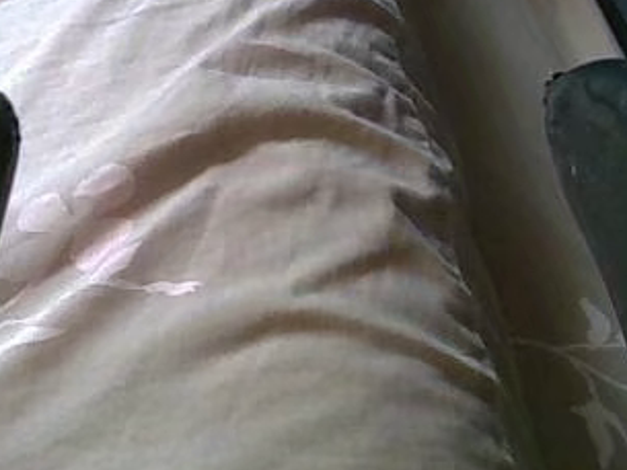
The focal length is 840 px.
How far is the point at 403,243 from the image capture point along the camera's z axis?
9.74 inches

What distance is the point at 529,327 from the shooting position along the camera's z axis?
367 millimetres

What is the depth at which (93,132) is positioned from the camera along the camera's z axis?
11.26 inches

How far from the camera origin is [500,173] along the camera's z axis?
428 millimetres

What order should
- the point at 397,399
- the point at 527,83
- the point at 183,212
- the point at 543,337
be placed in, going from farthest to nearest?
the point at 527,83
the point at 543,337
the point at 183,212
the point at 397,399

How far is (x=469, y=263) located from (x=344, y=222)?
4.7cm

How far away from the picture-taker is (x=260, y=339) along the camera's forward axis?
0.223 metres

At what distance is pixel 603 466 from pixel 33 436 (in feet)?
0.710

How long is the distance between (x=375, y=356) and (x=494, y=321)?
59 mm

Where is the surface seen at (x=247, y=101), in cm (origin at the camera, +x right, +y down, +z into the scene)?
(-2.4, -4.7, 28.5)

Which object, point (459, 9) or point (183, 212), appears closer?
point (183, 212)

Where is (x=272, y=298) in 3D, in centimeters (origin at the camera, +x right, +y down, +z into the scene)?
(-1.2, 1.7, 23.2)

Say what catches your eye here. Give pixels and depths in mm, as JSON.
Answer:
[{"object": "pillow", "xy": [169, 157], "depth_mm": 269}]

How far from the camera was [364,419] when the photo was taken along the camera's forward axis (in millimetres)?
210

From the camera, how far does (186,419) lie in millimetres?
212

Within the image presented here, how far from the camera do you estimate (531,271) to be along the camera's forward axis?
15.19 inches

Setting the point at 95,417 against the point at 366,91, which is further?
the point at 366,91

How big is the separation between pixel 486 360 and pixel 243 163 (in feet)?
0.314
